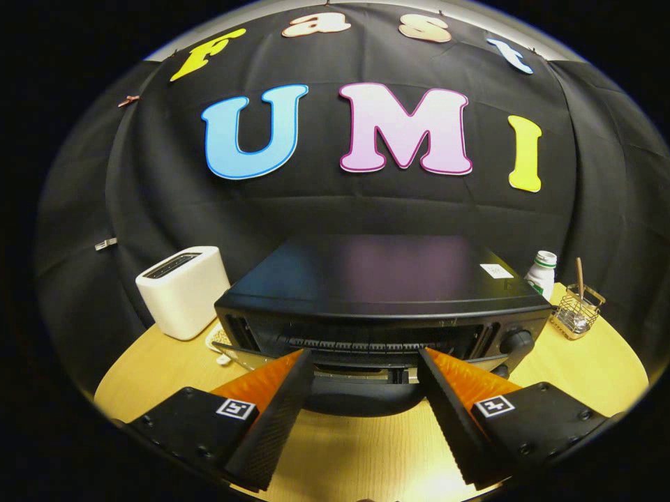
The nearer to the camera, of the white bottle seen at x=541, y=273 and the black toaster oven seen at x=376, y=293, is the black toaster oven.
The nearer to the camera, of the white slot toaster seen at x=184, y=289 and the surface at x=492, y=346, is the surface at x=492, y=346.
The nearer to the camera, of the surface at x=550, y=181 and the surface at x=453, y=369, is the surface at x=453, y=369.
The nearer to the camera, of the surface at x=430, y=155 and the surface at x=232, y=250, is the surface at x=430, y=155.
From where the picture was taken, the surface at x=372, y=134 is about 505 mm away.
The depth of the surface at x=323, y=212 is 579 mm.
The real-world distance between the white bottle seen at x=541, y=273 and the white slot toaster seen at x=184, y=289 is approximately 621 mm.
distance from the surface at x=430, y=155 to the black toaster oven seen at x=376, y=293 is roughly 506 mm
